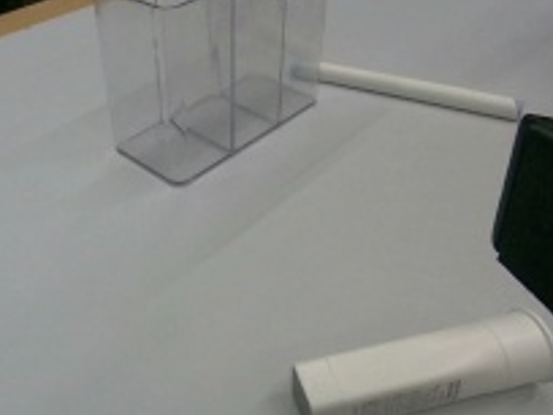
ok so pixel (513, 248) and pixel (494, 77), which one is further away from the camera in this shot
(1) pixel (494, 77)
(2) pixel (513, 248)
1
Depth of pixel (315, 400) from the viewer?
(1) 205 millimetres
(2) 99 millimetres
1
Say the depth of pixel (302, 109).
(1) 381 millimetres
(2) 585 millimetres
1
